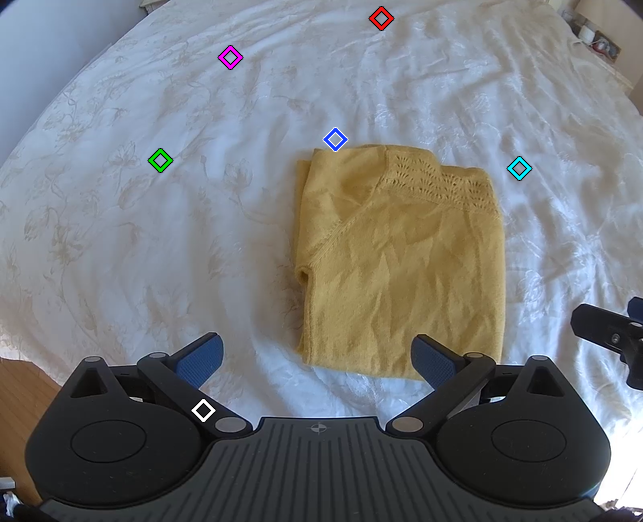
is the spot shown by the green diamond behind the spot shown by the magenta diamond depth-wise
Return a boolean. false
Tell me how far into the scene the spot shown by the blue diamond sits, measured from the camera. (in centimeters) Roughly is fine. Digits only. 35
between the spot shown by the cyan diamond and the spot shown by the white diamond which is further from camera spot shown by the cyan diamond
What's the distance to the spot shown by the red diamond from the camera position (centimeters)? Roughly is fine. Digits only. 50
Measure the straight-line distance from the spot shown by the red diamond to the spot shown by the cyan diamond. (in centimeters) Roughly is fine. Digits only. 48
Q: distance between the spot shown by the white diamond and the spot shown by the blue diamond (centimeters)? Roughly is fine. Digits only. 35
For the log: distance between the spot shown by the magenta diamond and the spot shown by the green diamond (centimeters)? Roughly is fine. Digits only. 26
